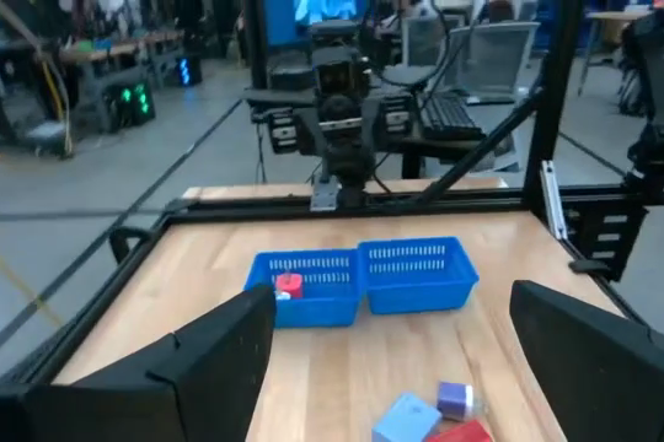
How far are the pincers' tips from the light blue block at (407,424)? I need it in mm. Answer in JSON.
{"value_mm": 315}
